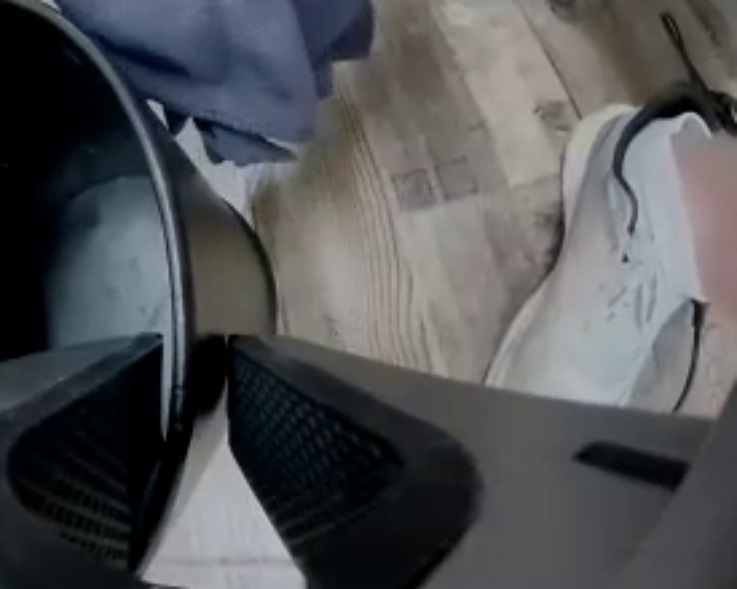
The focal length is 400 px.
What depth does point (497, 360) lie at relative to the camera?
1.128 feet

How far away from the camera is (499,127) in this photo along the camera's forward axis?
13.84 inches

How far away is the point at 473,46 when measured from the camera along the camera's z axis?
0.348 m

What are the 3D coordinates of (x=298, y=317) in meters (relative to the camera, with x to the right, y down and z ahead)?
(-0.052, 0.019, 0.325)

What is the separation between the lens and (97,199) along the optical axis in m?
0.142

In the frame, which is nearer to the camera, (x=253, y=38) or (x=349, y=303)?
(x=253, y=38)

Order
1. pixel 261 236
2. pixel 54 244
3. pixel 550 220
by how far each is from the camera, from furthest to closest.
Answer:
pixel 550 220 → pixel 261 236 → pixel 54 244

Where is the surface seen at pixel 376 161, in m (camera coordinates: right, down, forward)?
(0.010, -0.105, 0.332)

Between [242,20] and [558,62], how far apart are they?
15.08 inches

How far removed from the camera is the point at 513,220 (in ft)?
1.157

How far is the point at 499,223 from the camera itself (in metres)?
0.351

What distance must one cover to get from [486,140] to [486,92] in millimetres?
46

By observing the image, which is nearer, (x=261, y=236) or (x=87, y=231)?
(x=87, y=231)

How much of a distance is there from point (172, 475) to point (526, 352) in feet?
0.897

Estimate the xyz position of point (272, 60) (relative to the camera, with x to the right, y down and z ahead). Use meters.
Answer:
(-0.022, -0.062, 0.095)

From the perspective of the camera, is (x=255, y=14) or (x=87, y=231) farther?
(x=87, y=231)

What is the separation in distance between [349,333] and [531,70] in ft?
0.937

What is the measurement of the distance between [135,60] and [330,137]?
25.1cm

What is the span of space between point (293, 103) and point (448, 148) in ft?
0.852

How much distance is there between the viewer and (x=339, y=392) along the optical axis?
87 millimetres

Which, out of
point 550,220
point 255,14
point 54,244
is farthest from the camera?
point 550,220

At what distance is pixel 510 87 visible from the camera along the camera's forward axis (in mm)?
354

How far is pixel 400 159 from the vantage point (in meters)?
0.335
